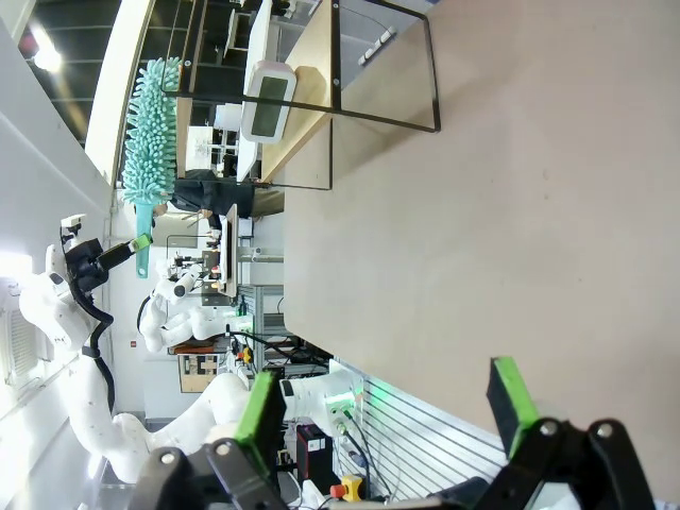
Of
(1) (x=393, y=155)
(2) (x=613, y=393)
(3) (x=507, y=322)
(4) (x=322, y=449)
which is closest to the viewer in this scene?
(2) (x=613, y=393)

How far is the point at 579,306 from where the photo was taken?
0.300 m

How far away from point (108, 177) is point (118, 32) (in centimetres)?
236.5

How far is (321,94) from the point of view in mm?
457

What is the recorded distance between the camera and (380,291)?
0.650 metres

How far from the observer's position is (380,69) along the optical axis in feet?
2.112

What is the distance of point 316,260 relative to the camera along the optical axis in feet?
3.122

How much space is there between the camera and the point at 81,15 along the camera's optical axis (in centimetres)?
411.1

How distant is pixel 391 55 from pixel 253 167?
1.601m

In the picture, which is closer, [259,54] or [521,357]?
[521,357]

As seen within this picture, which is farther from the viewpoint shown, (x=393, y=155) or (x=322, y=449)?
(x=322, y=449)

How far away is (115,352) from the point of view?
5472 millimetres

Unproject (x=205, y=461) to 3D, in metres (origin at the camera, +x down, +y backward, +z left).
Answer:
(0.055, -0.091, 0.037)

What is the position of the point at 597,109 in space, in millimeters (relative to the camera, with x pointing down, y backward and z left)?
(-138, -270, -233)

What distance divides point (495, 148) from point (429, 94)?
0.549 feet

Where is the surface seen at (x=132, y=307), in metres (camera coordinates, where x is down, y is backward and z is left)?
(0.742, -5.549, 3.412)

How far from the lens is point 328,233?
2.865 ft

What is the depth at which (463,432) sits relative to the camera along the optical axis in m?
0.633

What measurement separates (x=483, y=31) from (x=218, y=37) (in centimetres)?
532.3

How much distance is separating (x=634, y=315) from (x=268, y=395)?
11.61 inches

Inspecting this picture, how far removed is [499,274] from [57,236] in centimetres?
427.9

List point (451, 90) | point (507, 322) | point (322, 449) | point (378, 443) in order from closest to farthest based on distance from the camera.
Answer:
point (507, 322) → point (451, 90) → point (378, 443) → point (322, 449)

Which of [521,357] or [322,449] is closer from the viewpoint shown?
[521,357]
